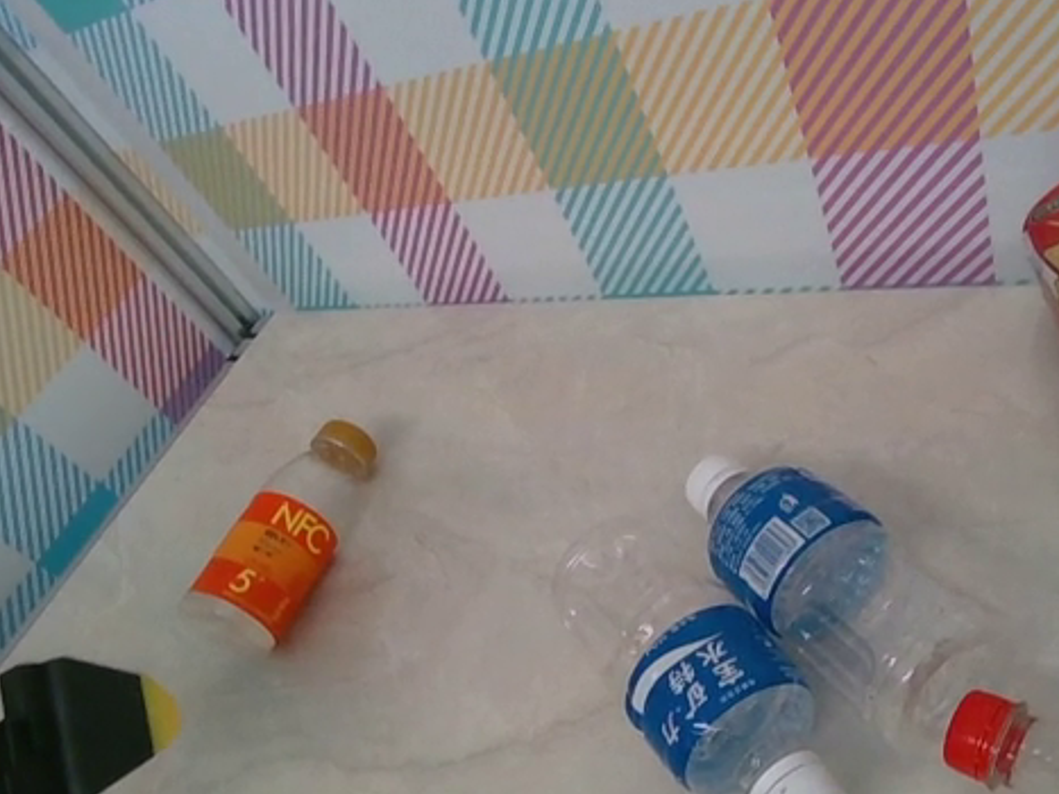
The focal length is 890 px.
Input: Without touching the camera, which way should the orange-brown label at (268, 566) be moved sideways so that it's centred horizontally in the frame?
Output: right
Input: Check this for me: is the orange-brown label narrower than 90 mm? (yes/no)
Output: Yes.
